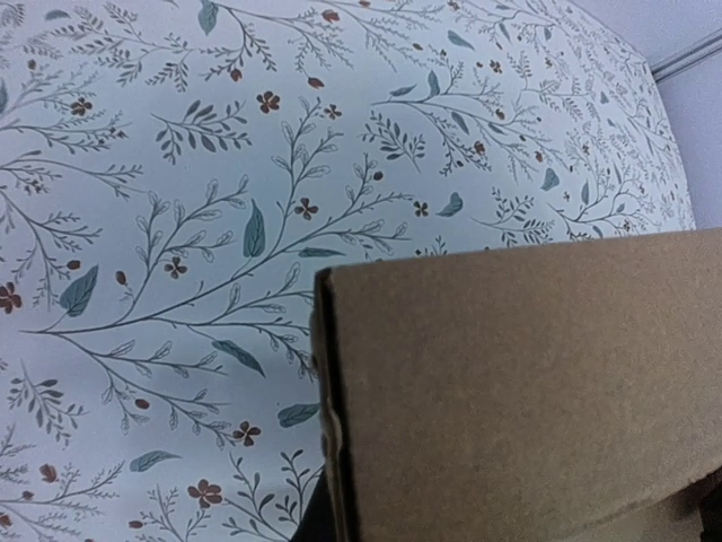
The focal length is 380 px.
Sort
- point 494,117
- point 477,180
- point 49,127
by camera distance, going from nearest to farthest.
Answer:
point 49,127 → point 477,180 → point 494,117

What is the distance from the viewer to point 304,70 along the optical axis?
252mm

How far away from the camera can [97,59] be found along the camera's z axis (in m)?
0.196

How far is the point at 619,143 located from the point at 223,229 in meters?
0.489

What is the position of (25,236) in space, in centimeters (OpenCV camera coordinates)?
(-19.6, -1.7, 16.8)

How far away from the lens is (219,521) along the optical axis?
185 millimetres

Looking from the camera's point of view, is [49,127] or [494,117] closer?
[49,127]

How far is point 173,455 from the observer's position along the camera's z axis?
0.184 metres

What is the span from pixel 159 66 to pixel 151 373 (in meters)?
0.197

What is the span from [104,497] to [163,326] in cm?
11.2

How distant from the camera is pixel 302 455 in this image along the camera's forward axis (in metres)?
0.212

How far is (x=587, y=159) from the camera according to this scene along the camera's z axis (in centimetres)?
36.8

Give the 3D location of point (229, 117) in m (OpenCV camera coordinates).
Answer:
(-0.082, -0.095, 0.227)

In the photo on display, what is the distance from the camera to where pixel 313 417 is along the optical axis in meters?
0.218

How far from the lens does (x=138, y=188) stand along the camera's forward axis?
200mm

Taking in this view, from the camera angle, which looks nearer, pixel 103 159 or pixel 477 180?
pixel 103 159

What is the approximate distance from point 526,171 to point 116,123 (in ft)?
1.077

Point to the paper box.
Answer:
(518, 385)
